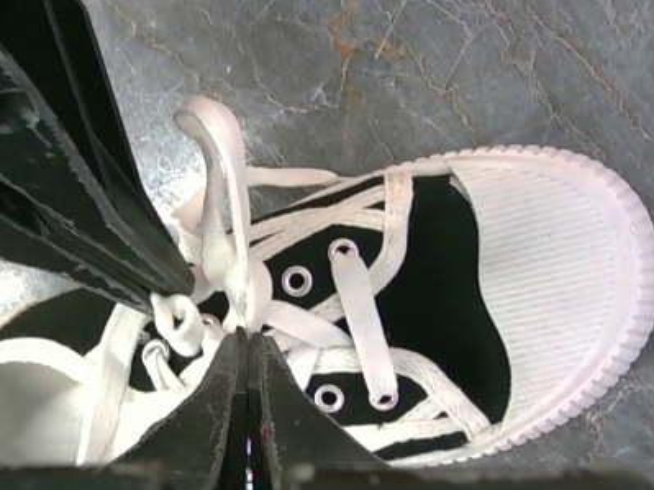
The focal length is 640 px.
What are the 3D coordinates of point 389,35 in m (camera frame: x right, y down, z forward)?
(0.022, -0.075, 0.235)

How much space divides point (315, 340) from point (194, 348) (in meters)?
0.04

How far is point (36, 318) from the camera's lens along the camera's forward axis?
19.4cm

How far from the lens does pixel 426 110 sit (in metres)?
0.23

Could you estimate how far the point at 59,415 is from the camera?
0.742ft

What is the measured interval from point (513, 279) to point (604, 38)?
3.55 inches

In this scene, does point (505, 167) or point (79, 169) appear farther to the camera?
point (505, 167)

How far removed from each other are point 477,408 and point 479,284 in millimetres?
36

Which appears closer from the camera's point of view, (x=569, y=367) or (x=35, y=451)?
(x=569, y=367)

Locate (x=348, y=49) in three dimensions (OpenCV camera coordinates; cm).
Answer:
(0.7, -7.1, 23.9)

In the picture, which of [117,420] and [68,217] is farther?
[117,420]

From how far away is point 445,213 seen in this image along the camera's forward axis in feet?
0.62

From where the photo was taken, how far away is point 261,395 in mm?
103

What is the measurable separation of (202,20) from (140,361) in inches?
5.73

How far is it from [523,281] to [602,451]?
7.4cm

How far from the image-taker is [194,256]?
173 millimetres

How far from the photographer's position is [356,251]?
0.19 meters

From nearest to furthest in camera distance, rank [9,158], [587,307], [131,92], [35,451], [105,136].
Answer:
[9,158] < [105,136] < [587,307] < [35,451] < [131,92]

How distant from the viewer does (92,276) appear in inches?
5.37

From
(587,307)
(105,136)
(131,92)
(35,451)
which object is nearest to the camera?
(105,136)

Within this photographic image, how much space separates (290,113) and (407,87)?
4.4 cm

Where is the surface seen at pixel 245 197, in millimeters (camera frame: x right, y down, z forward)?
(-19, -11, 150)

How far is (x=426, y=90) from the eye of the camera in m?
0.23
